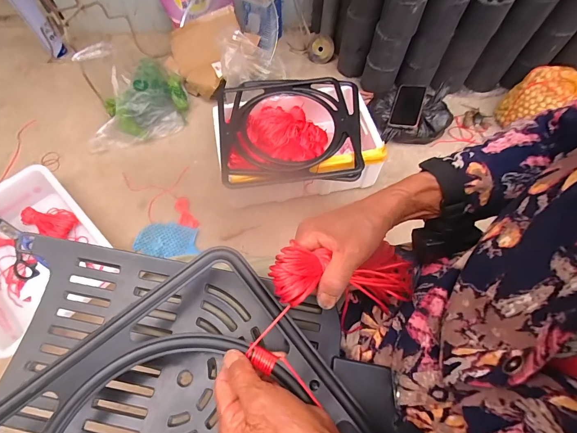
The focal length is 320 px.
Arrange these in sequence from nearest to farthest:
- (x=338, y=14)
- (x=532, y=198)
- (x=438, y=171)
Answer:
(x=532, y=198) < (x=438, y=171) < (x=338, y=14)

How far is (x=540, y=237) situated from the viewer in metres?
0.23

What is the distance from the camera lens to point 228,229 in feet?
2.72

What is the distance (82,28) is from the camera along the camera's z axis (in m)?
1.20

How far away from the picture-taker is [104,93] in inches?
38.76

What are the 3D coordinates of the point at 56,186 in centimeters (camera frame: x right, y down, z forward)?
(-61.1, -8.0, 81.1)

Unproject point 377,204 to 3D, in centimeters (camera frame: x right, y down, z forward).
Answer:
(8.6, -1.2, 32.3)

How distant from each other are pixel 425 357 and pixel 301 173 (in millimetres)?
518

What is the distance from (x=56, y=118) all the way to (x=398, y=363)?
1.25 meters

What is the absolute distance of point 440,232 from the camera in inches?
14.00

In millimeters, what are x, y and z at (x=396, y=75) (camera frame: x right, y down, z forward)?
(324, -426, 1004)

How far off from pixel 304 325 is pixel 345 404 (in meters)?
0.09

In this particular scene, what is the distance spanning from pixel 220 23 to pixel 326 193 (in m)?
0.69

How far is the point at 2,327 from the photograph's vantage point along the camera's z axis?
0.68 m

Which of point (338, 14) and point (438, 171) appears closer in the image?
point (438, 171)

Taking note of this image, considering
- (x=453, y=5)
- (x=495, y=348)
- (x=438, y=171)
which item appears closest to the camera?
(x=495, y=348)

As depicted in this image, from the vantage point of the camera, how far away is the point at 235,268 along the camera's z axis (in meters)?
0.32

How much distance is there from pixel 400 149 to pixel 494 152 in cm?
65.5

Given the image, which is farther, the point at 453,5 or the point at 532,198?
the point at 453,5

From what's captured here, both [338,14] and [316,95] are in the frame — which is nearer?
[316,95]

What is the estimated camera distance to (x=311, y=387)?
302 millimetres

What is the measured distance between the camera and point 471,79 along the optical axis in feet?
3.44

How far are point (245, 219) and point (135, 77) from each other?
0.59 meters
